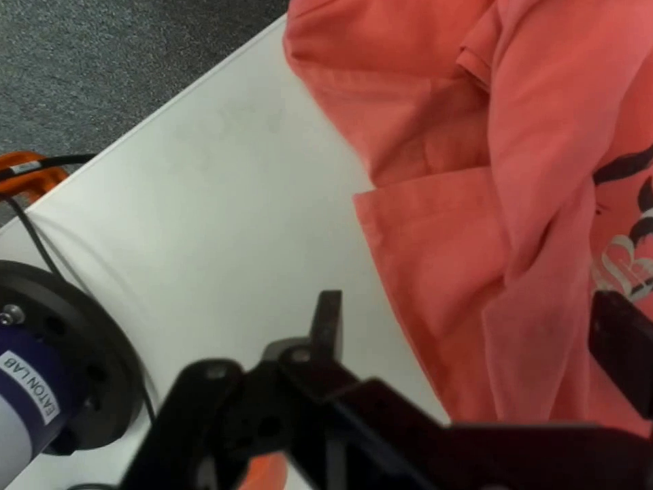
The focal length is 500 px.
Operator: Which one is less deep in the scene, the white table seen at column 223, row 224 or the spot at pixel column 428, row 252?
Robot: the spot at pixel column 428, row 252
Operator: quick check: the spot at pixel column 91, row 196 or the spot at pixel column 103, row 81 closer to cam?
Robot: the spot at pixel column 91, row 196
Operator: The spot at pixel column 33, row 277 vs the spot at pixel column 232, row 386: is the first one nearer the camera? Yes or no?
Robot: no
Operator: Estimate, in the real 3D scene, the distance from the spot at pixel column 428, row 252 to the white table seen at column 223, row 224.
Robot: approximately 4.8 inches
